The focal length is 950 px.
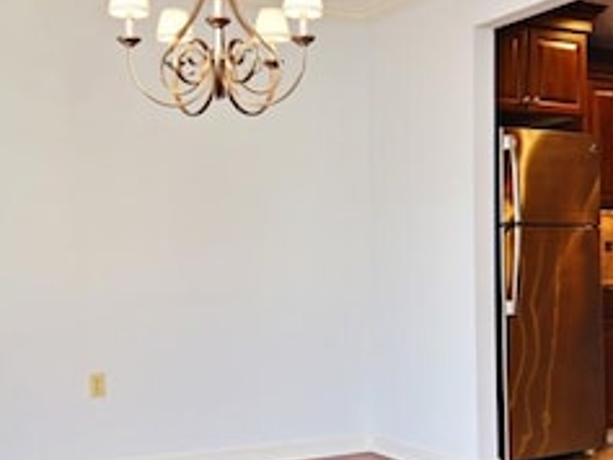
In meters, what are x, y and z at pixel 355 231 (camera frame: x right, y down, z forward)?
(0.28, 0.01, 5.41)

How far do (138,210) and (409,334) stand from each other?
1589mm

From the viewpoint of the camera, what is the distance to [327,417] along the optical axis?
207 inches

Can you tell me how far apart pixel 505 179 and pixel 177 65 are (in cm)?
197

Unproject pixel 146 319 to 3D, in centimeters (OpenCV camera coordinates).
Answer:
(-81, 45, 474)

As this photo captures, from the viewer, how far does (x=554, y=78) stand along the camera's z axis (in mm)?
5060

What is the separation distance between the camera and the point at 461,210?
15.6ft

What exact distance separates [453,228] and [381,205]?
2.15 feet

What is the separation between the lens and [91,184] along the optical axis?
4.64 metres

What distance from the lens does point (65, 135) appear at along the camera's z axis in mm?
4570

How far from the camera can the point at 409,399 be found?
5.09 meters

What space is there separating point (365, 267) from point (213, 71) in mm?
2246

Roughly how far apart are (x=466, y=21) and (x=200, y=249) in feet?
5.74

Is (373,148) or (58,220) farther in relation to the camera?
(373,148)

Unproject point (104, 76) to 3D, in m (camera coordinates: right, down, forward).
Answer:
(-0.99, -0.75, 4.68)

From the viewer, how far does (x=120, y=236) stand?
15.4 feet

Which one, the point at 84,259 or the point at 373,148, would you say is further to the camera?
the point at 373,148

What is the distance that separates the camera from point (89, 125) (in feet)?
15.2

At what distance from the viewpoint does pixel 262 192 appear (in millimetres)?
5126

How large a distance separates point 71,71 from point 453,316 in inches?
88.2
